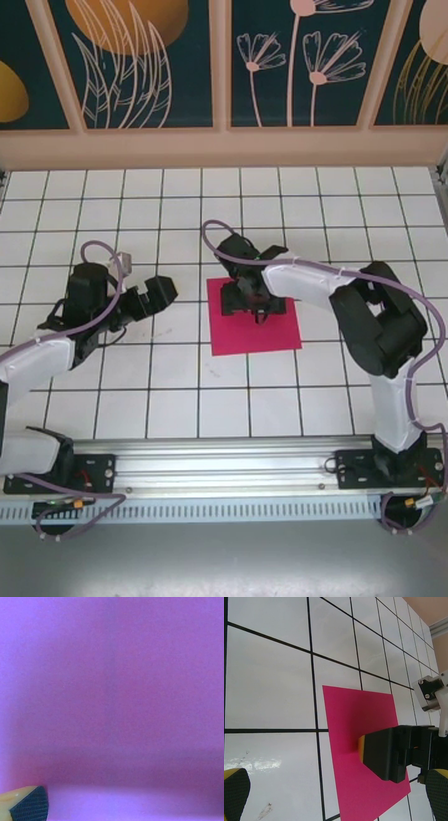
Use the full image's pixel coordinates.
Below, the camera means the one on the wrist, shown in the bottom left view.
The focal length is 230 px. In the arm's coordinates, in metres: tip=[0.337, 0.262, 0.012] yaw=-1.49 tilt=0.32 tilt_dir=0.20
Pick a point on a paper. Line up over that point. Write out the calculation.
Paper: at (137, 684)
Where the gripper would land: (142, 793)
Gap right in the picture ≈ 0.000 m
Gap up in the picture ≈ 0.045 m
Picture right, in the arm's axes = (cos(yaw), sin(yaw)) = (cos(-1.49), sin(-1.49)) = (0.081, -0.997)
Picture up, in the arm's axes = (-sin(yaw), cos(yaw)) = (0.997, 0.081)
Move = gap right × picture right + gap up × picture up = 0.000 × (0.081, -0.997) + 0.045 × (0.997, 0.081) = (0.045, 0.004) m
Goal = tip + move = (0.337, 0.262) + (0.045, 0.004) = (0.382, 0.266) m
Length of the move = √(0.045² + 0.004²) = 0.045 m
Lined up before moving (within 0.02 m)? 0.045 ≥ 0.02, so no
